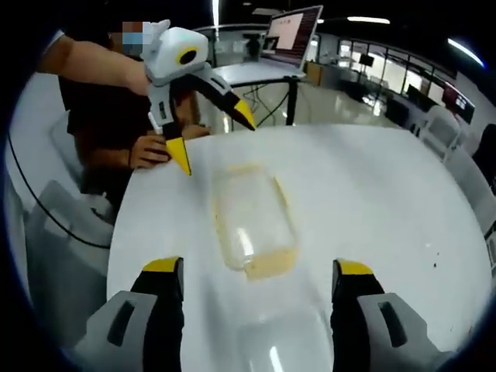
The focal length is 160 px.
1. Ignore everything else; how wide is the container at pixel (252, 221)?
11.4 cm.
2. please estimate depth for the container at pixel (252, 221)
24.0 cm.
